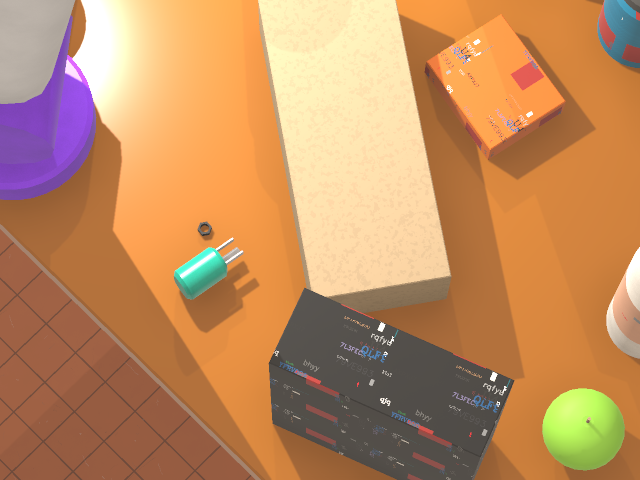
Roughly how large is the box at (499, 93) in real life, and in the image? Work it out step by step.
Physical size ≈ 9.1 cm
Endpoints: (461, 40), (528, 133)
Size in pixels = sqrt((528 - 461)^2 + (133 - 40)^2) = 115 px
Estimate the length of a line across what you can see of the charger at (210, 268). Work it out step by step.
Physical size ≈ 2.5 cm
Endpoints: (200, 254), (218, 280)
Size in pixels = sqrt((218 - 200)^2 + (280 - 254)^2) = 32 px
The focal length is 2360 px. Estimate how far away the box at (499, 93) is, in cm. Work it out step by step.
Distance = focal length * physical size / size in pixels = 2360 * 9.1 / 115 = 186.7 cm
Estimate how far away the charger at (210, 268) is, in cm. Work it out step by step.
Distance = focal length * physical size / size in pixels = 2360 * 2.5 / 32 = 184.4 cm
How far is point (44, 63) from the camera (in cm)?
164.1
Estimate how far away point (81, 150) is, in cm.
182.1
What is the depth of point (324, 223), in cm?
176.7
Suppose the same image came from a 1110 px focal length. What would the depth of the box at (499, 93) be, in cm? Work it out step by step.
Distance = focal length * physical size / size in pixels = 1110 * 9.1 / 115 = 87.8 cm
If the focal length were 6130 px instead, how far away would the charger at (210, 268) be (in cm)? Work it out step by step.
Distance = focal length * physical size / size in pixels = 6130 * 2.5 / 32 = 478.9 cm
